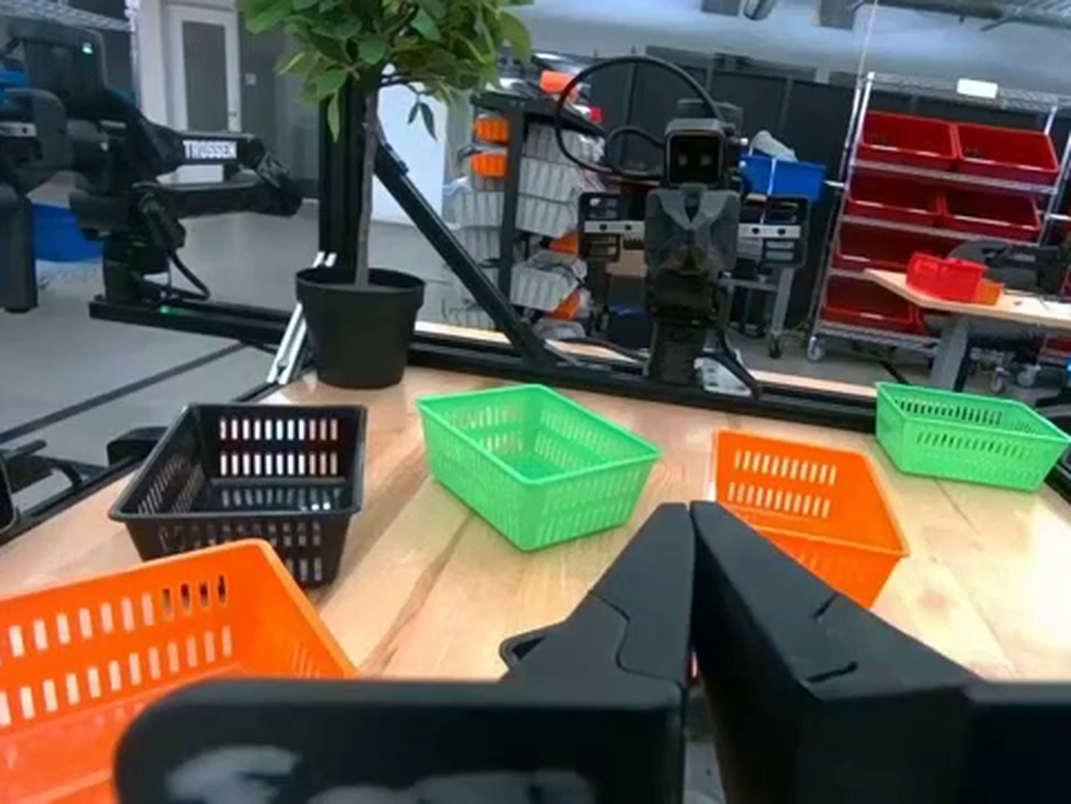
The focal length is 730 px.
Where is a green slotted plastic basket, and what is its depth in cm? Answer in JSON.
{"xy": [534, 434], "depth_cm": 57.2}
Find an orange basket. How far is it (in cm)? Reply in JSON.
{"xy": [802, 492], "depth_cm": 52.8}
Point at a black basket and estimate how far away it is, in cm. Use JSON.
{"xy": [251, 472], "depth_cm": 47.8}
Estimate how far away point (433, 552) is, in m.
0.430
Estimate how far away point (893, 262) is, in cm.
382.6
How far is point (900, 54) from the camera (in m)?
3.921
